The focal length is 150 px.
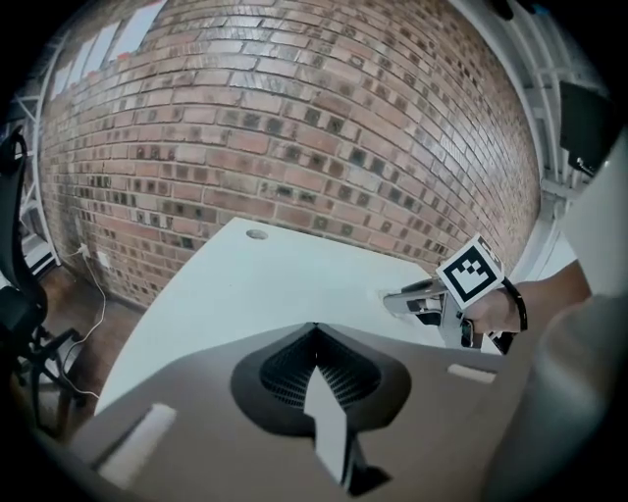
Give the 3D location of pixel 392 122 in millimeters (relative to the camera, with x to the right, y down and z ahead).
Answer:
(256, -414, 350)

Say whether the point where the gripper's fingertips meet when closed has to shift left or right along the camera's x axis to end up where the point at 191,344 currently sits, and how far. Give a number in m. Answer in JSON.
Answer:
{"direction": "left", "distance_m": 0.132}

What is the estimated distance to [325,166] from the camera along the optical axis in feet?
1.330

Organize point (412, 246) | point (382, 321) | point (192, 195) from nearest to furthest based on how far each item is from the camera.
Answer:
point (382, 321) → point (192, 195) → point (412, 246)

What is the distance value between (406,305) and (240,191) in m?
0.499

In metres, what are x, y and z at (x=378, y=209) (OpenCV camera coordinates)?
(0.237, -0.149, 0.495)

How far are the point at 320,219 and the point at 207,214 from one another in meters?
0.376

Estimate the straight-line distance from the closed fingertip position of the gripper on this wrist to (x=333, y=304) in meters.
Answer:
0.139

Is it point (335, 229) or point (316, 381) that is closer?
point (316, 381)

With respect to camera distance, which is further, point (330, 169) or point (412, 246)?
point (412, 246)

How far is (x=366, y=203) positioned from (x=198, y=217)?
570 mm

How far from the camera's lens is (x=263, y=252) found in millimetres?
310

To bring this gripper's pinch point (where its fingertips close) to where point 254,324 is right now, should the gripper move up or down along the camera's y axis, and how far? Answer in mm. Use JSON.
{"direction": "down", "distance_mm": 37}

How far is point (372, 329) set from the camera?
0.212 meters

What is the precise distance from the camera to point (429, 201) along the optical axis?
1.646 feet

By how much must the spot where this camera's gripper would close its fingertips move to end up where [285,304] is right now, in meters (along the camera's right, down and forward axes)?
(-0.048, 0.027, 0.099)

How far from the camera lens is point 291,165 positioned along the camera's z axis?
392mm

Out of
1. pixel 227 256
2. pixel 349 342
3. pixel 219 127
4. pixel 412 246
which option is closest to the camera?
pixel 349 342

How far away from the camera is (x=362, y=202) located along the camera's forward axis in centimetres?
47.5

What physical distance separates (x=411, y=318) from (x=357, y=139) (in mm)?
499

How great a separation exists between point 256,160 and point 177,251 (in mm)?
456

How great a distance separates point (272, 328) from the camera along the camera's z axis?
0.167 meters

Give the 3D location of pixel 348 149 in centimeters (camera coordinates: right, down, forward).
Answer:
(11.0, -30.5, 38.7)

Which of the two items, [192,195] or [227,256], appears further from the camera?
[192,195]

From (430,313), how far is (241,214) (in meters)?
0.535

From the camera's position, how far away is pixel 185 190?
36.7cm

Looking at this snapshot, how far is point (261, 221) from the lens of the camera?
460 mm
